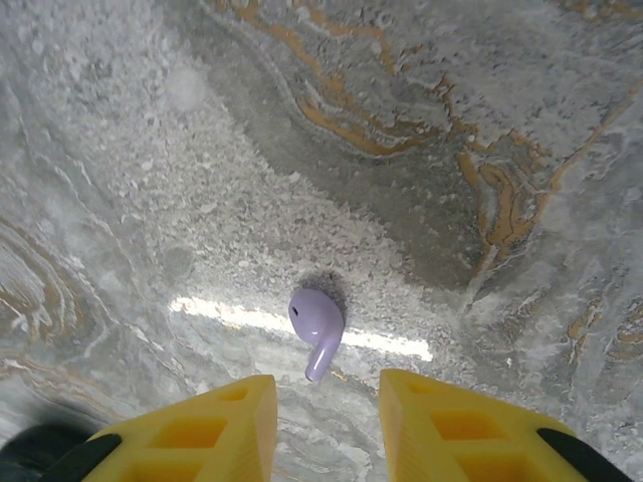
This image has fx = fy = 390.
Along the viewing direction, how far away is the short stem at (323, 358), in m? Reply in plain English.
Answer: The short stem at (323, 358) sits 0.123 metres from the camera.
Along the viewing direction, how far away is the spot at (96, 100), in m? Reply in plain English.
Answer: The spot at (96, 100) sits 0.117 metres from the camera.
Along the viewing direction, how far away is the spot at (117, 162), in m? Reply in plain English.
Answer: The spot at (117, 162) sits 0.122 metres from the camera.
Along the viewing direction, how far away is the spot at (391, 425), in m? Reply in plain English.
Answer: The spot at (391, 425) sits 0.080 metres from the camera.
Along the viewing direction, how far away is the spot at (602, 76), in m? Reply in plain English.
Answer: The spot at (602, 76) sits 0.090 metres from the camera.
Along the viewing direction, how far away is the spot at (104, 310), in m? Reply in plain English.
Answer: The spot at (104, 310) sits 0.143 metres from the camera.
